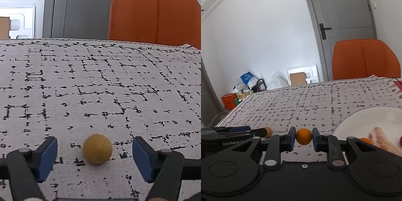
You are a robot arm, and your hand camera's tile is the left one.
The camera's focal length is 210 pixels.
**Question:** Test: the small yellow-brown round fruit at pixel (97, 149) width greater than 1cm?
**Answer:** Yes.

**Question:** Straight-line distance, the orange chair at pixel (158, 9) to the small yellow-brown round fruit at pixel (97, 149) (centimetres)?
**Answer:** 70.9

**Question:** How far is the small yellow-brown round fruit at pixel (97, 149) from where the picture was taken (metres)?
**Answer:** 0.180

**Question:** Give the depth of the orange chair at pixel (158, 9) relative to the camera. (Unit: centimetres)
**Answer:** 74.5

